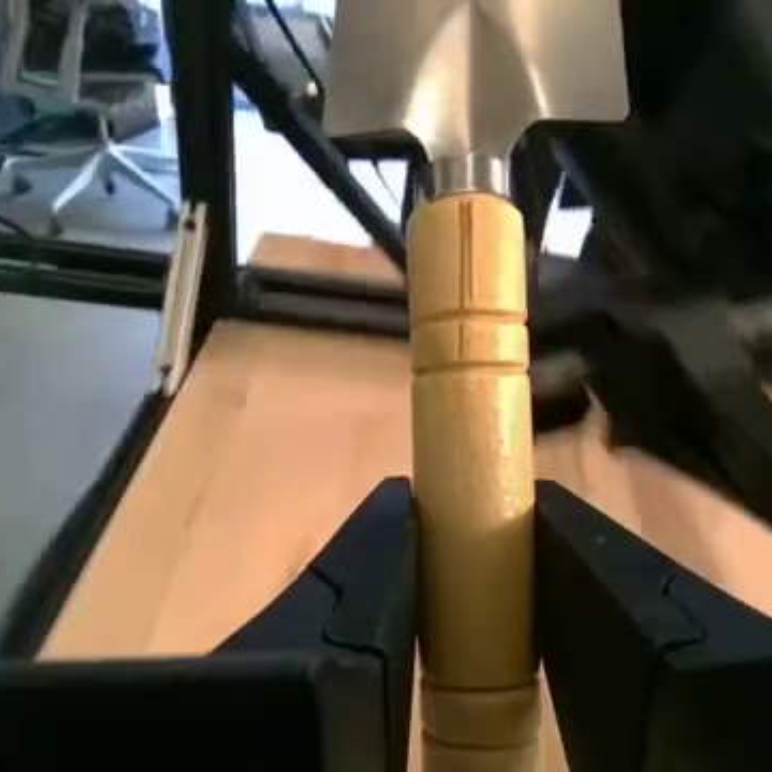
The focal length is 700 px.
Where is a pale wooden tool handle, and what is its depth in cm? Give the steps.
Pixel: (470, 339)
Opposite edges: (414, 484), (532, 480)
Apparent size = √((532 - 414)² + (484 - 480)²) = 118 px
Actual size ≈ 1.6 cm
Depth = focal length × actual size / apparent size = 700 × 1.6 / 118 = 9.5 cm
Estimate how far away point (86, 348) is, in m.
1.96
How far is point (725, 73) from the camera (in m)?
0.18
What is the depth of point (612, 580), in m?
0.07
